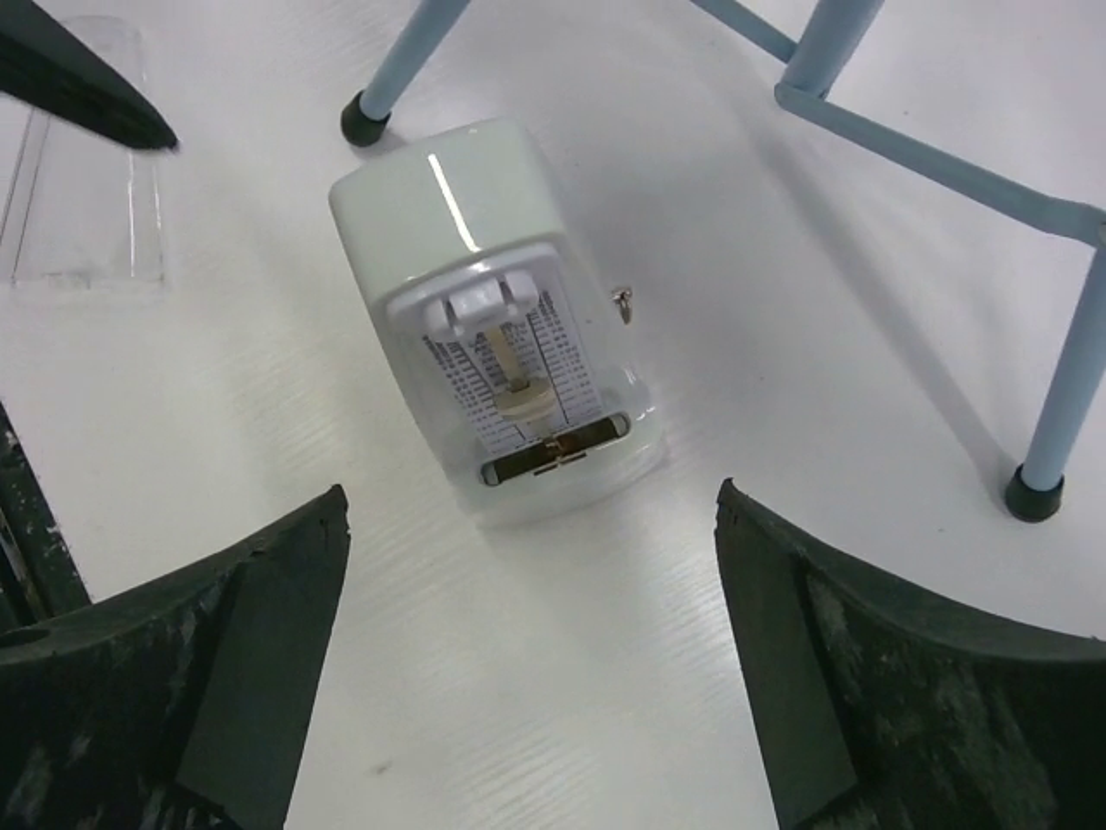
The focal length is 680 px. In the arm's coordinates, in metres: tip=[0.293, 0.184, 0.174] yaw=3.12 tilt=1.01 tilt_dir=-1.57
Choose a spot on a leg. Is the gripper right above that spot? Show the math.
Leg: pixel (367, 113)
Spot straight below the gripper: (555, 511)
Offset right in the image ≈ -0.082 m
Offset up in the image ≈ 0.176 m
Image right, in the arm's axes = (cos(yaw), sin(yaw)) = (cos(3.12), sin(3.12)) = (-1.000, 0.022)
Image up, in the arm's axes = (-sin(yaw), cos(yaw)) = (-0.022, -1.000)
Move = offset right × image right + offset up × image up = -0.082 × (-1.000, 0.022) + 0.176 × (-0.022, -1.000) = (0.078, -0.178) m
Goal = tip + move = (0.293, 0.184) + (0.078, -0.178) = (0.371, 0.006) m
Length of the move = √(0.078² + (-0.178)²) = 0.194 m
Lined up (within 0.02 m)? 0.194 ≥ 0.02, so no
